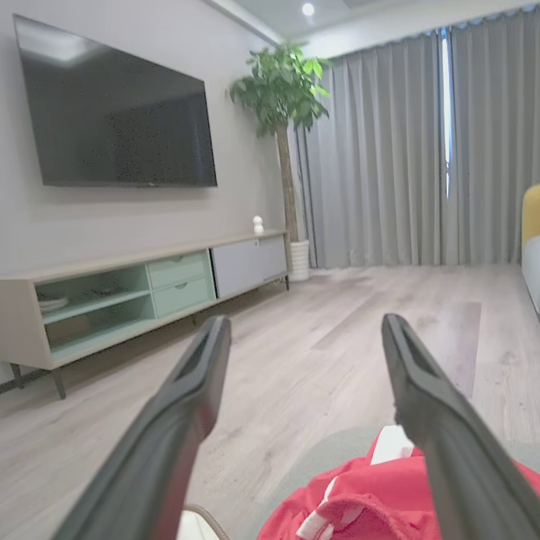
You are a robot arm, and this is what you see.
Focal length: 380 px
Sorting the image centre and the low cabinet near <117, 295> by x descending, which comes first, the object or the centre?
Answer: The centre.
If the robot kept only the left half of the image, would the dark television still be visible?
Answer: Yes.
